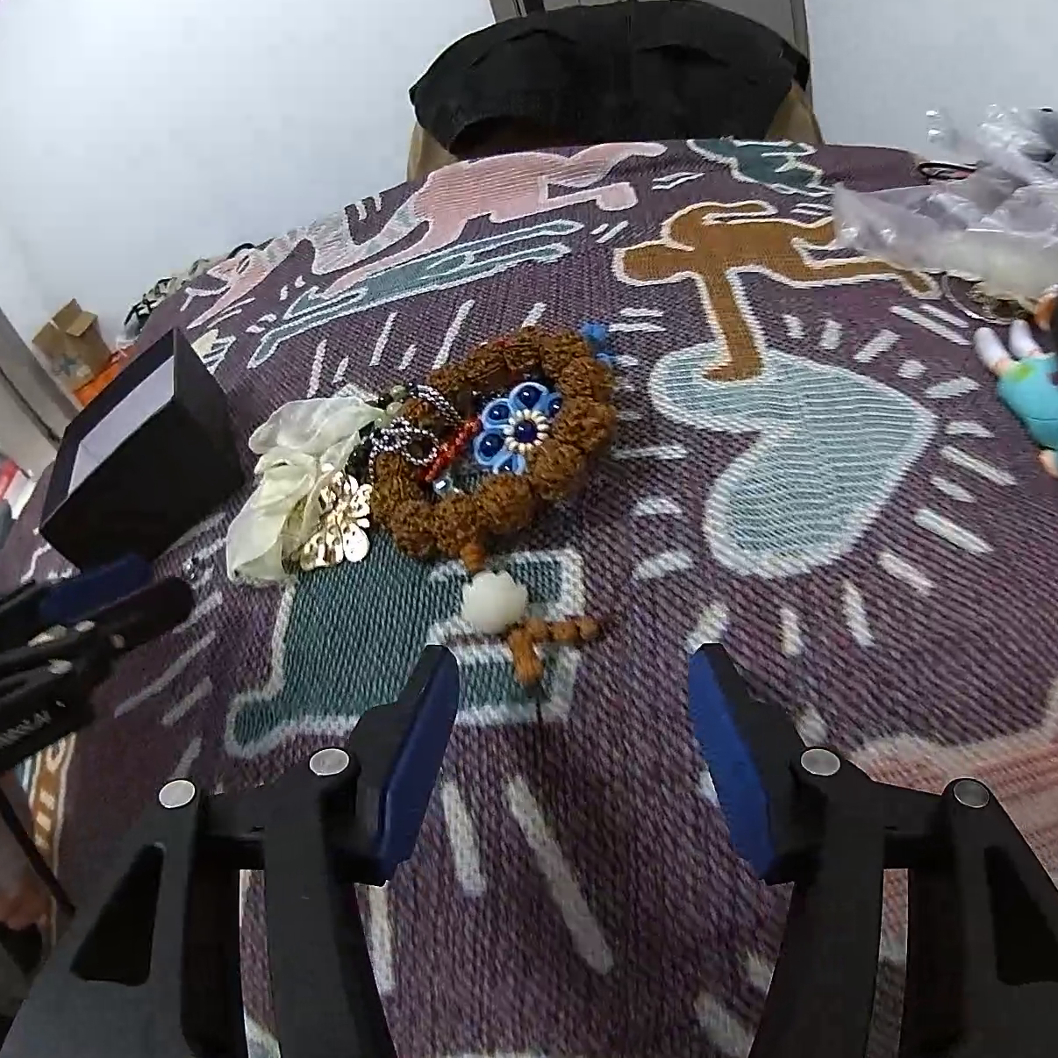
Jaw opening for the small white charm at column 496, row 600 (inches)?
around 0.7 inches
So how far away from us is the small white charm at column 496, row 600 in this picture (inches)?
around 6.0 inches
